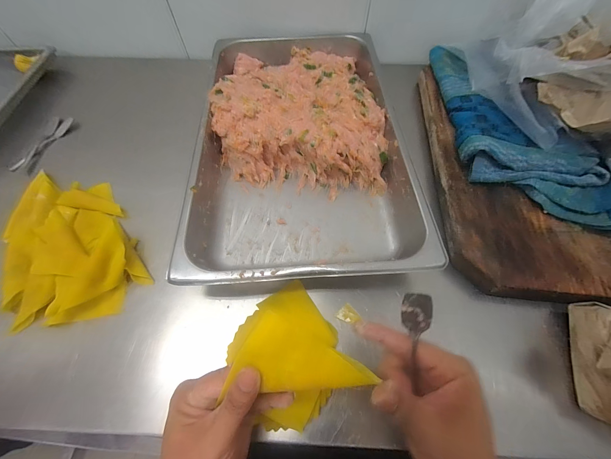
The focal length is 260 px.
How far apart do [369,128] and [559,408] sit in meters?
0.44

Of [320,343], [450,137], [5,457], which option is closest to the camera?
[320,343]

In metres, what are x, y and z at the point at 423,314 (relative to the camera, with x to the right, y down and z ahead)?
(0.074, 0.054, 0.161)

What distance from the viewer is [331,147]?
0.38 metres

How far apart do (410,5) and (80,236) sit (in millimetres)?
730

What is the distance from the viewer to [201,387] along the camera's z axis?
0.20 m

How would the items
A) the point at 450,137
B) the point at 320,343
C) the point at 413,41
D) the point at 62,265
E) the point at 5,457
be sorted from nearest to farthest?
the point at 320,343 < the point at 62,265 < the point at 450,137 < the point at 413,41 < the point at 5,457

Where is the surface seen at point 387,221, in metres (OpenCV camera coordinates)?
(0.122, -0.012, 0.384)

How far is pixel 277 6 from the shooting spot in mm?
639

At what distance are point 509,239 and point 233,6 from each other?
2.381 ft

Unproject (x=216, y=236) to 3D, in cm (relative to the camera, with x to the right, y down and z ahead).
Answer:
(-12.7, 0.9, 36.5)

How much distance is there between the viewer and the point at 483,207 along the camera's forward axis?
1.185 feet

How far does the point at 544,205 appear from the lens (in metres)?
0.35

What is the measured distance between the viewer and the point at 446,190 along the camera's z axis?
0.38 meters

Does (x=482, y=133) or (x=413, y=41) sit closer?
(x=482, y=133)

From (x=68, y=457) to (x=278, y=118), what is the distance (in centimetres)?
126.3

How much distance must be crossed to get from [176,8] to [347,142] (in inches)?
19.31

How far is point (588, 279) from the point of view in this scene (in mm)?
311

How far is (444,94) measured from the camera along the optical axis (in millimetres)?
462

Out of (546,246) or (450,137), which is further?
(450,137)

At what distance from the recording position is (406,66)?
0.59 meters

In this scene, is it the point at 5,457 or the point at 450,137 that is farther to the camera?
the point at 5,457

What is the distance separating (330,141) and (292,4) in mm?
515
